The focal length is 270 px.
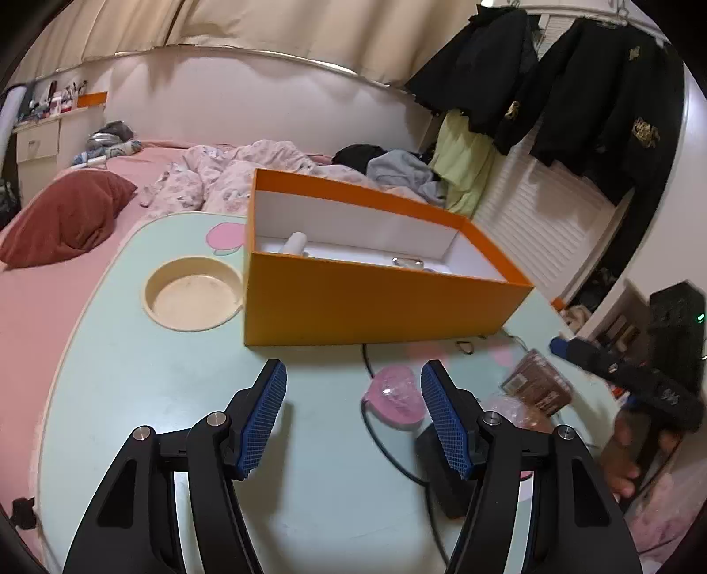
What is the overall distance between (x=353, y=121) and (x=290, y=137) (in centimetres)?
34.0

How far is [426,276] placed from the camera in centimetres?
15.1

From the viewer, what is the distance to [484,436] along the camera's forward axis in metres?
0.07

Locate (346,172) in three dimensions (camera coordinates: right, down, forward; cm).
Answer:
(-2.4, -55.9, 114.6)

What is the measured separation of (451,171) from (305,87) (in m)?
0.83

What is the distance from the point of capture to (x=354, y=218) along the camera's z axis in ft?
0.83

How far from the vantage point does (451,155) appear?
3.329 feet

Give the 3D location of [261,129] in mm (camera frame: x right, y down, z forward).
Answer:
(-456, -847, 1142)

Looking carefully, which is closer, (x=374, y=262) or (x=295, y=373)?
(x=295, y=373)

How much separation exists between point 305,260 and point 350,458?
0.327 ft

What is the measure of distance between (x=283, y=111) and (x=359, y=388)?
4.627 feet

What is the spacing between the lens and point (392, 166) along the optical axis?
3.930 feet

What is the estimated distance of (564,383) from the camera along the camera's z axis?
0.16m

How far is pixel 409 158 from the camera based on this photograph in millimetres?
1200

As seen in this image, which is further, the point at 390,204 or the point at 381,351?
the point at 390,204

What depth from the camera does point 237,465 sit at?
0.201 ft

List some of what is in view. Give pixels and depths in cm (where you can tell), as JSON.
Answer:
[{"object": "white tube", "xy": [295, 243], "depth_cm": 21.9}, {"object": "open orange box", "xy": [385, 305], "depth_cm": 16.1}, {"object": "thin black cable", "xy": [373, 435]}, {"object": "pale green table", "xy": [133, 362], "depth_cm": 11.1}]
